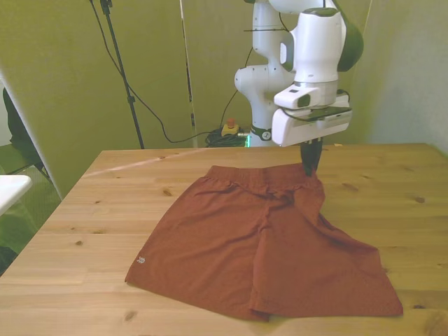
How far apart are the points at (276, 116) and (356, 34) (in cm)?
24.7
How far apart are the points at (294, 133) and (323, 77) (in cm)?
11.9
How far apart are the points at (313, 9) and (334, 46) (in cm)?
8.4
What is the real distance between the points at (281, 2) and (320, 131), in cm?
36.4
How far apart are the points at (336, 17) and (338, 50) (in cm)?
5.7
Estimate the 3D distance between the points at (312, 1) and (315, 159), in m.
0.391
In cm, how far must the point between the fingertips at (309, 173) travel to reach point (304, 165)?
2.8
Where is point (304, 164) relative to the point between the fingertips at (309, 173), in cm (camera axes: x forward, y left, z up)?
-1.1, 1.7, 2.2
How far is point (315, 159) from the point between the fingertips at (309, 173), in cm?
4.2
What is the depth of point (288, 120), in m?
0.541
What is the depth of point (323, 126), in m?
0.601
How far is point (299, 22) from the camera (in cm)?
51.9
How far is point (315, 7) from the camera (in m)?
0.678
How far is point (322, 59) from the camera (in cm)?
51.2
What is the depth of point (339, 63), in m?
0.602
